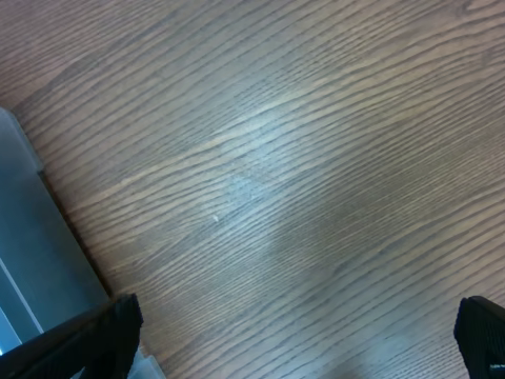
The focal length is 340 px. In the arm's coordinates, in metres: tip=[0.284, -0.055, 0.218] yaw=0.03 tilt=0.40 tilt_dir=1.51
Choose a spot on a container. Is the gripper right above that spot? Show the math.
Container: pixel (6, 211)
Going straight down, the gripper lands at: (290, 217)
Offset right in the picture ≈ -0.208 m
Offset up in the picture ≈ 0.012 m
Picture right, in the arm's axes = (cos(yaw), sin(yaw)) = (cos(0.03), sin(0.03)) = (1.000, 0.030)
Picture up, in the arm's axes = (-sin(yaw), cos(yaw)) = (-0.030, 1.000)
Move = offset right × picture right + offset up × picture up = -0.208 × (1.000, 0.030) + 0.012 × (-0.030, 1.000) = (-0.208, 0.006) m
Target = tip + move = (0.284, -0.055) + (-0.208, 0.006) = (0.076, -0.049) m
Distance to move = √((-0.208)² + 0.006²) = 0.208 m
Lined up (within 0.02 m)? 0.208 ≥ 0.02, so no
